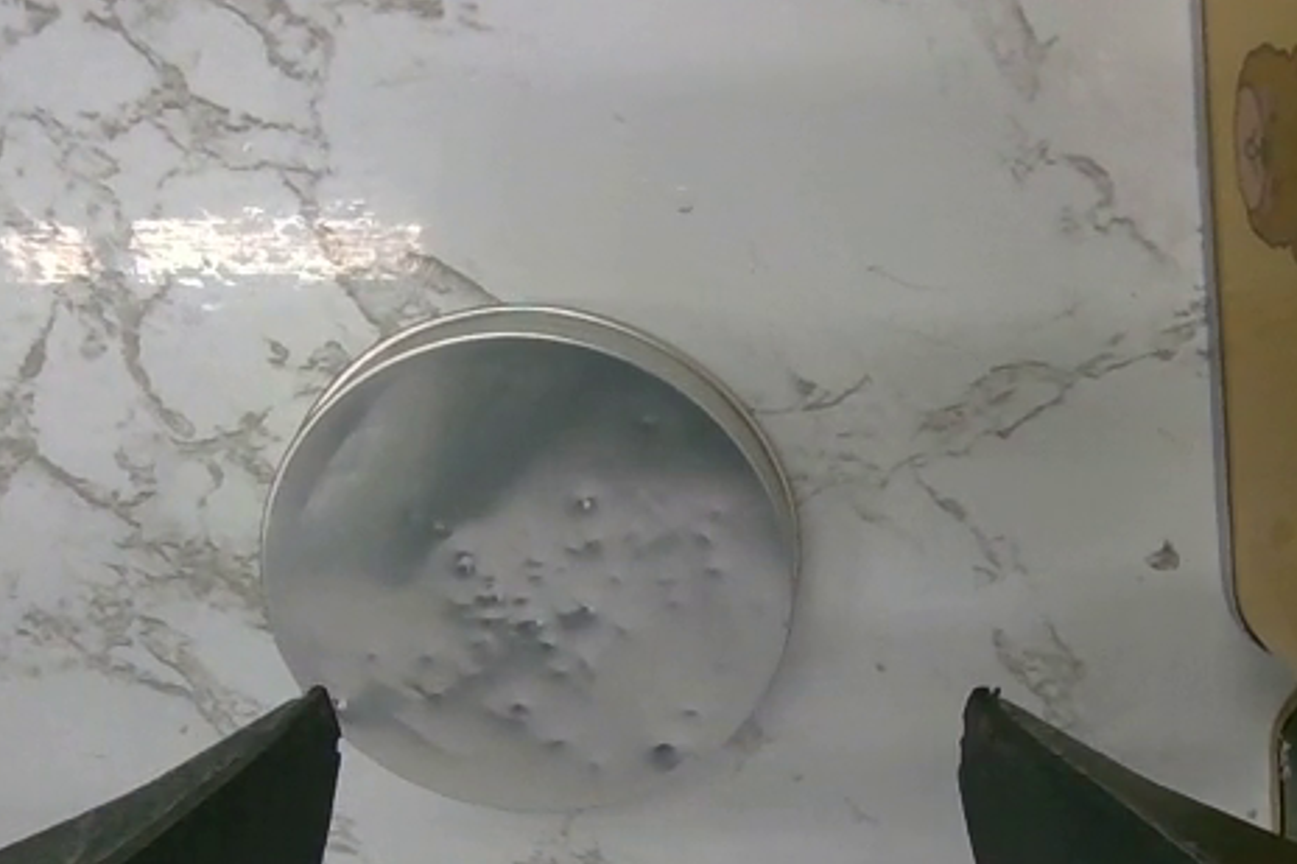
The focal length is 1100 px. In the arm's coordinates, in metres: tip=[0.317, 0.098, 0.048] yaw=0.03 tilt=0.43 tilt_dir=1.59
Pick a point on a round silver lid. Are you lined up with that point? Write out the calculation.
Round silver lid: at (526, 557)
Going straight down, the gripper lands at: (646, 625)
Offset right in the picture ≈ -0.019 m
Offset up in the picture ≈ 0.013 m
Picture right, in the arm's axes = (cos(yaw), sin(yaw)) = (cos(0.03), sin(0.03)) = (1.000, 0.030)
Picture up, in the arm's axes = (-sin(yaw), cos(yaw)) = (-0.030, 1.000)
Move = offset right · picture right + offset up · picture up = -0.019 · (1.000, 0.030) + 0.013 · (-0.030, 1.000) = (-0.019, 0.012) m
Goal = tip + move = (0.317, 0.098) + (-0.019, 0.012) = (0.298, 0.110) m
Distance to move = √((-0.019)² + 0.012²) = 0.022 m
Lined up (within 0.02 m)? 0.022 ≥ 0.02, so no
